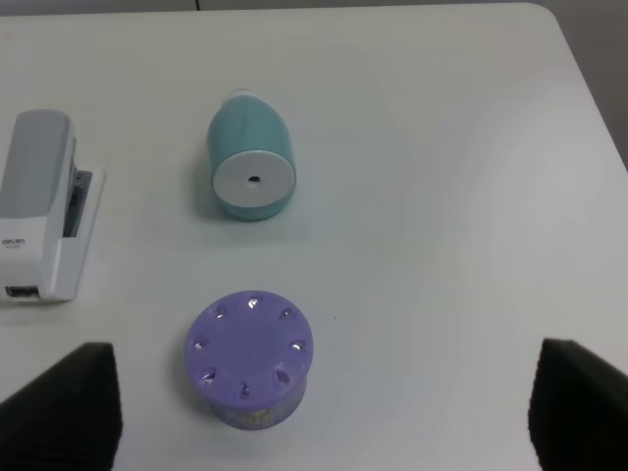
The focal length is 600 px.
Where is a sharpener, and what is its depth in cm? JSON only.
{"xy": [252, 165], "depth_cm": 41.5}
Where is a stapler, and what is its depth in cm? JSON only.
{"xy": [39, 205], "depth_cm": 40.9}
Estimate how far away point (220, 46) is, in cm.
61.6
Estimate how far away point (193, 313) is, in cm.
43.0
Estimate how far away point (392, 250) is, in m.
0.465
